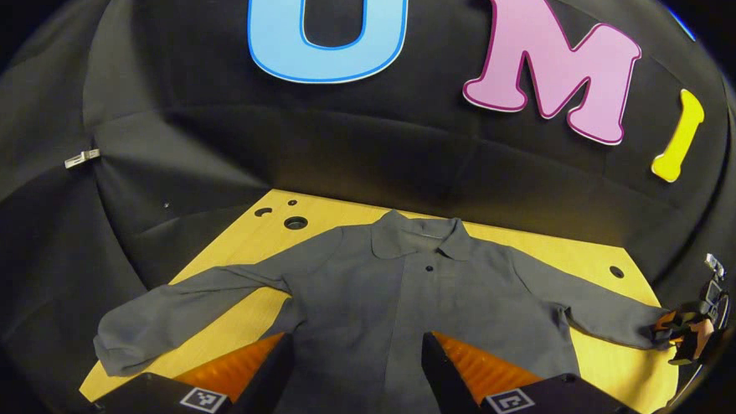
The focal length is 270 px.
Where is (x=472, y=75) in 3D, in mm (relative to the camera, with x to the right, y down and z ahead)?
(174, -250, 372)

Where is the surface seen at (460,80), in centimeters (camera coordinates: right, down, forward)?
(15.5, -24.2, 38.3)

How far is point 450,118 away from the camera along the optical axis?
0.44 m

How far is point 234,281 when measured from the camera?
412 millimetres

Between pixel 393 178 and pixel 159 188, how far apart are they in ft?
2.10

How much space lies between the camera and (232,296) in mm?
386

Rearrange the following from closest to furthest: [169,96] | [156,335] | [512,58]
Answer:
1. [156,335]
2. [512,58]
3. [169,96]

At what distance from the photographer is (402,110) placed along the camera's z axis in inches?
17.56

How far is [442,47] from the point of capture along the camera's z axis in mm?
350

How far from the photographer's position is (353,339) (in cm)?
33.3

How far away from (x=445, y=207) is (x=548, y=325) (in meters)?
0.38

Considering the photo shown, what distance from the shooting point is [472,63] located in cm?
35.8

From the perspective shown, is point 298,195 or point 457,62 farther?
point 298,195

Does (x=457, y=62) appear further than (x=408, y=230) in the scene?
No

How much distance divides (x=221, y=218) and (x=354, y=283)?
0.53m

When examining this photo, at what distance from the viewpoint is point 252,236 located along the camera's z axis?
55.9 cm

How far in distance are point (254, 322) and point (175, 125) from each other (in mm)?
605

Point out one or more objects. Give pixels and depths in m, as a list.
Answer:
- grey shirt (403,313): 0.378 m
- light wooden tabletop (244,321): 0.347 m
